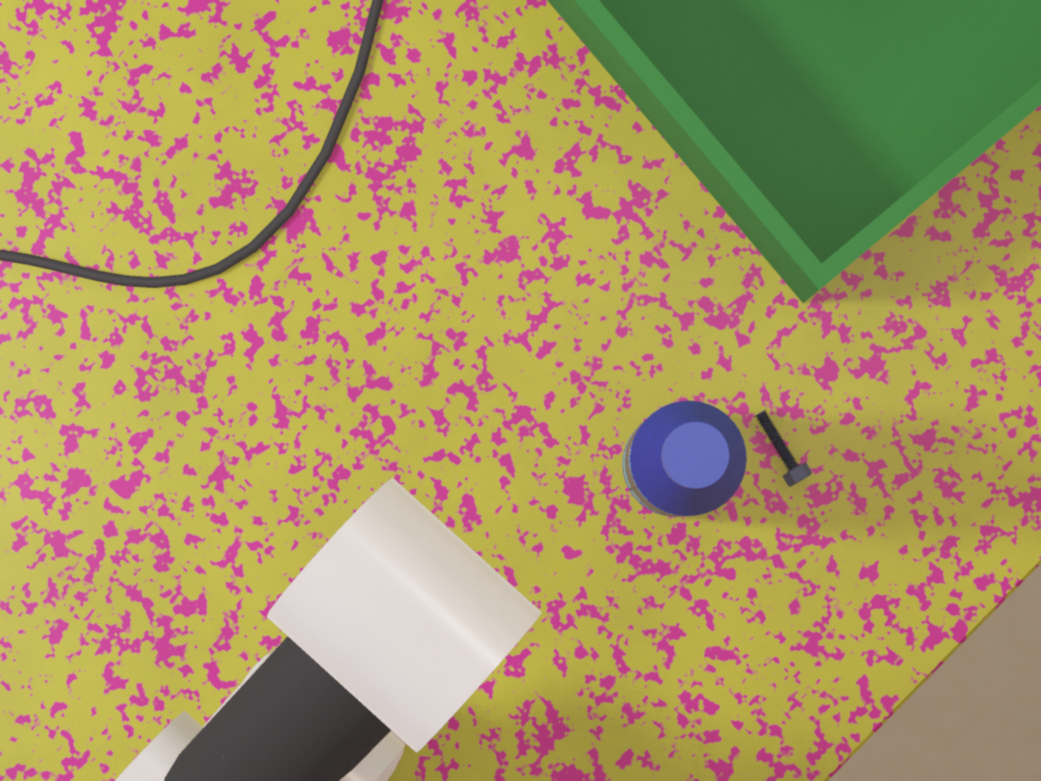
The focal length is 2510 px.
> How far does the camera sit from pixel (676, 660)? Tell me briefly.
Approximately 1.30 m.
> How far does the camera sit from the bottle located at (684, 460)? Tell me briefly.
Approximately 1.14 m.
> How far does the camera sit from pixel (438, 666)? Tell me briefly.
Approximately 0.88 m.
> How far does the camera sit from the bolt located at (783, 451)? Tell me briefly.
Approximately 1.29 m.
